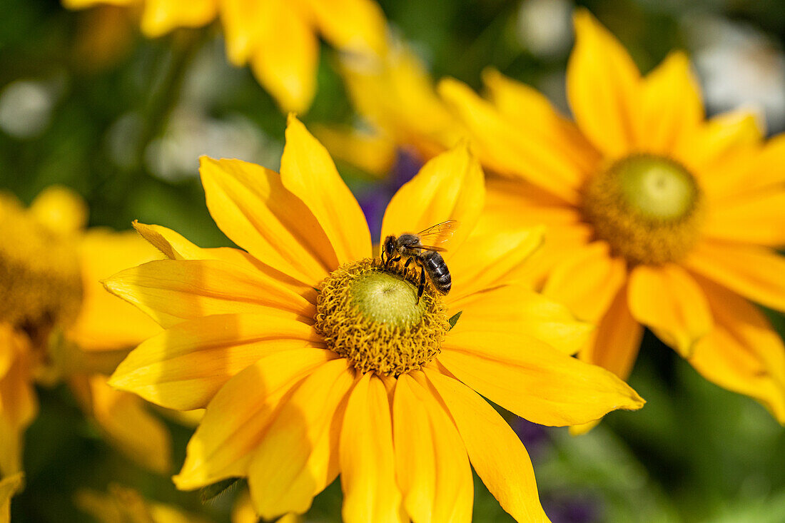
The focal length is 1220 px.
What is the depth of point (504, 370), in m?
0.212
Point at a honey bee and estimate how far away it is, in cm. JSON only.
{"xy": [422, 255], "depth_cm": 22.0}
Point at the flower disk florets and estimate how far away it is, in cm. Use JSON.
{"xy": [380, 318], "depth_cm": 21.0}
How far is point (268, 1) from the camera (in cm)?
29.1
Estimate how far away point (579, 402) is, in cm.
20.7
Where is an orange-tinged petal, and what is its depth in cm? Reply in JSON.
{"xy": [206, 357], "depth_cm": 19.7}
